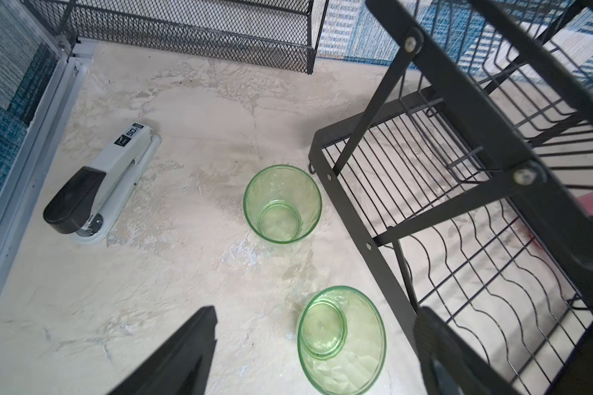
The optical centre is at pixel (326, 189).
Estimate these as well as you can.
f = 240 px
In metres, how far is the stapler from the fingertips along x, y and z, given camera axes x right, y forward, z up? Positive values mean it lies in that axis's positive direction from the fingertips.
(-0.248, 0.155, 0.025)
